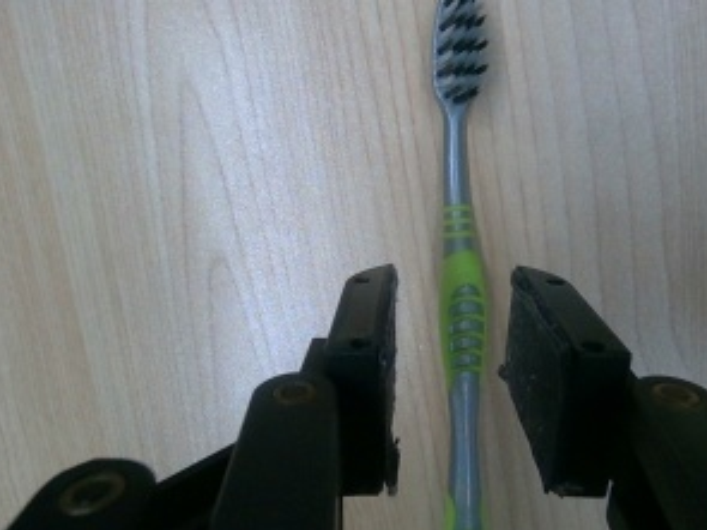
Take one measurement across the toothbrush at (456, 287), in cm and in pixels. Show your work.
Real size ≈ 1.2 cm
Edges: (439, 287), (485, 287)
Size in pixels = 485 - 439 = 46 px
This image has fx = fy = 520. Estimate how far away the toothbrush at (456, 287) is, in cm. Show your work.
Distance = focal length × real size / size in pixels = 520 × 1.2 / 46 = 13.6 cm
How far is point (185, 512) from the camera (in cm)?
6.4
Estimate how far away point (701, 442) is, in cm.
6.1
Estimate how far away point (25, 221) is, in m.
0.154
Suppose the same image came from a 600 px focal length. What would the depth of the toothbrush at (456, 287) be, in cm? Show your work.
Distance = focal length × real size / size in pixels = 600 × 1.2 / 46 = 15.7 cm
